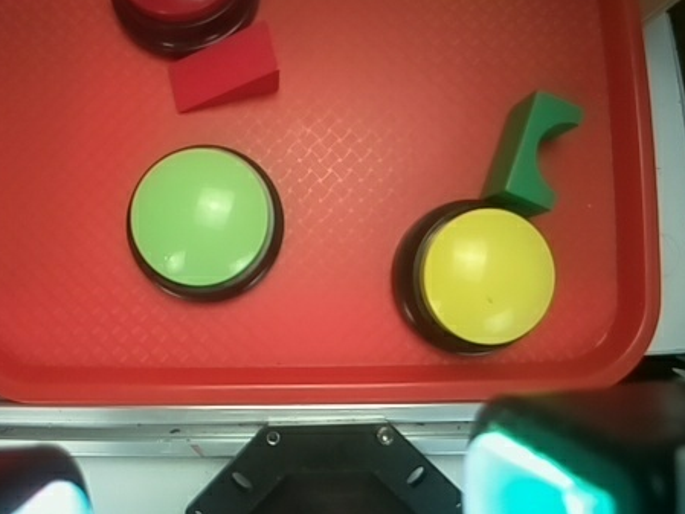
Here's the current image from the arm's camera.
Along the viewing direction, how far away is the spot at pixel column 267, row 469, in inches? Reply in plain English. The distance from the camera to the spot at pixel column 267, row 469 is 10.2 inches.
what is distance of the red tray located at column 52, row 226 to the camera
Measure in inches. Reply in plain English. The z-distance from the camera to the red tray located at column 52, row 226 is 10.7 inches.
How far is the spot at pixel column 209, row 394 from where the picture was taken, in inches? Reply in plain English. Seen from the camera, the spot at pixel column 209, row 394 lies at a depth of 10.4 inches.
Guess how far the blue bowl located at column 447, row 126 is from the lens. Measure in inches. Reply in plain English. I don't see any blue bowl in this image.
